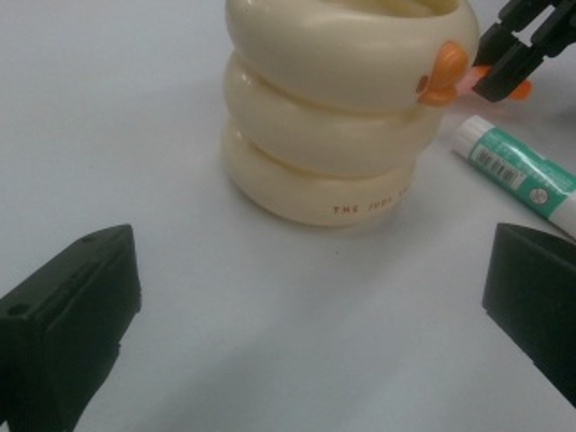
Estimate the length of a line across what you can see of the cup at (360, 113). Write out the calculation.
Actual size ~ 9.2 cm
Edge pixels: (227, 113), (443, 113)
Size in pixels = 443 - 227 = 216 px
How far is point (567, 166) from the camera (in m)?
0.261
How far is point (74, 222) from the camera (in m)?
0.179
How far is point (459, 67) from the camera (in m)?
0.133
